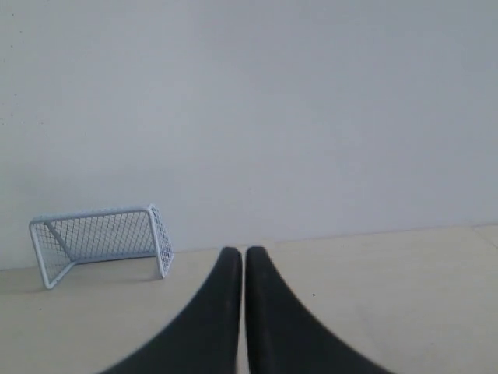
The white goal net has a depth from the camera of 27 in.
